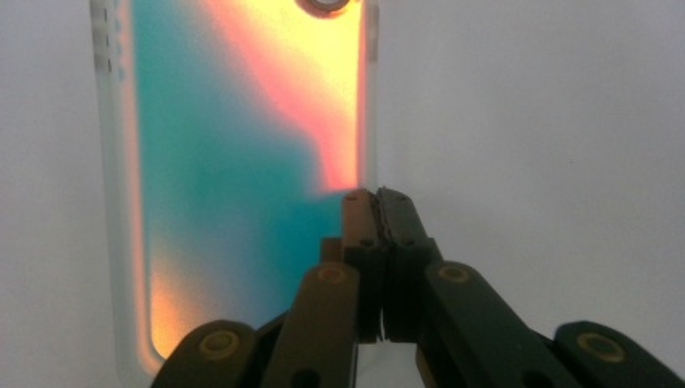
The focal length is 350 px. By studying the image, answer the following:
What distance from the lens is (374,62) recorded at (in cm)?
12.4

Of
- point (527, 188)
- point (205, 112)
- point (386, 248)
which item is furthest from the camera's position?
point (527, 188)

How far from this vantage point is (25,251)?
4.94 inches

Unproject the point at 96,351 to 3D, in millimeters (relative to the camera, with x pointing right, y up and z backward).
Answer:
(-87, -56, -123)

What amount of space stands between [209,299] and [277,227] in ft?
0.096

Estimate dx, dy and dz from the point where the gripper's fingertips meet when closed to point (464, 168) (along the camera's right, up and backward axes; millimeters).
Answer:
(34, 15, -10)

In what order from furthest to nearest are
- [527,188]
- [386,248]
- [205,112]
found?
[527,188] → [205,112] → [386,248]

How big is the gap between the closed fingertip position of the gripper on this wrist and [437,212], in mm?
26

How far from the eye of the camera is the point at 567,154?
0.400ft

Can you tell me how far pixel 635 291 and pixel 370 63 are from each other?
0.120m

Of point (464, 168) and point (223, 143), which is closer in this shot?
point (223, 143)

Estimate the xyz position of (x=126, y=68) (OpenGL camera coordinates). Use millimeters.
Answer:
(-63, 37, -102)

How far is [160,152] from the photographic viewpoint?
0.332ft

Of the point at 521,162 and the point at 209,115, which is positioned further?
the point at 521,162

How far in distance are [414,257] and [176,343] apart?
3.01 inches

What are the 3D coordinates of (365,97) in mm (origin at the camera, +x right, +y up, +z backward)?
(8, 32, -116)

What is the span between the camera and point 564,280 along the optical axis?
0.393 ft

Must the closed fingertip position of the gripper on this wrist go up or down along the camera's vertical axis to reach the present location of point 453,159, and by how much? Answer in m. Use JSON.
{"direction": "up", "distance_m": 0.019}

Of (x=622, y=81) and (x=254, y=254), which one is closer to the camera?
(x=254, y=254)

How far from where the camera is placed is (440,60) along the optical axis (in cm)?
12.4

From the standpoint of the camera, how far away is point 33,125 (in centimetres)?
12.8

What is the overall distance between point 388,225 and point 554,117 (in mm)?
83

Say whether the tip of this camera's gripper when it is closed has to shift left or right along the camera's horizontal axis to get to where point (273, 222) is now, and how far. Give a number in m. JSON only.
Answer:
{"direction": "left", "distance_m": 0.029}

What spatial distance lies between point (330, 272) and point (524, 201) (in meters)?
0.083

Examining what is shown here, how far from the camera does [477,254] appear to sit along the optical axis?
121 mm

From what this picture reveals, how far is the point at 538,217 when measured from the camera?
121 mm

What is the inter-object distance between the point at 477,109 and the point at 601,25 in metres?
0.054
